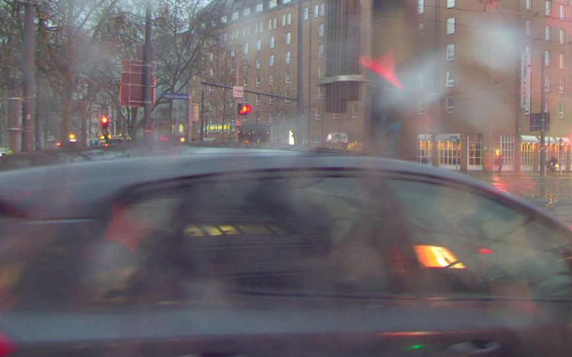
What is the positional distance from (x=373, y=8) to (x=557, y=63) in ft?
255

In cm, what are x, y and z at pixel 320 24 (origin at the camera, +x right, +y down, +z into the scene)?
(32, -139, 604)

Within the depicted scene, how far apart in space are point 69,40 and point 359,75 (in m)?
28.2

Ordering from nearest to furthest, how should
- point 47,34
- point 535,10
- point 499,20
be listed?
point 47,34, point 499,20, point 535,10

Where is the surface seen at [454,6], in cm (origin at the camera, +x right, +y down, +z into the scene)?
(1798, -1773, 6927)

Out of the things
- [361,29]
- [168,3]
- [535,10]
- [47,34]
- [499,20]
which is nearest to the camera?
[361,29]

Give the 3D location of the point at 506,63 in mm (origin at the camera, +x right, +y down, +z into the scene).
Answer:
(23324, -11726, 69149)

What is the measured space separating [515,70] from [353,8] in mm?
69172

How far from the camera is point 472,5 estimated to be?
6770 centimetres

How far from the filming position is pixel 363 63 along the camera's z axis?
6094 mm

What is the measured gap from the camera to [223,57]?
2079 cm

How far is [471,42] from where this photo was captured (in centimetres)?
6783

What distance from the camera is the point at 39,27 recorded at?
33078 millimetres

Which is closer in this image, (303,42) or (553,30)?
(303,42)

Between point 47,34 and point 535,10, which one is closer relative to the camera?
point 47,34

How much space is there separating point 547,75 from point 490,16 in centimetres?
1308

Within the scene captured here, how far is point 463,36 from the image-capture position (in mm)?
68841

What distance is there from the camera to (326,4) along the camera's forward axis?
5960mm

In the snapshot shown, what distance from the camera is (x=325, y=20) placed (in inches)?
235

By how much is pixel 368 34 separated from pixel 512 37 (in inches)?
2721

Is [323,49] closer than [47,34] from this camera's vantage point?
Yes

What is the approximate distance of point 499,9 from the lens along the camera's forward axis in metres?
67.8

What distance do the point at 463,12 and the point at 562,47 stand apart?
16.5 metres
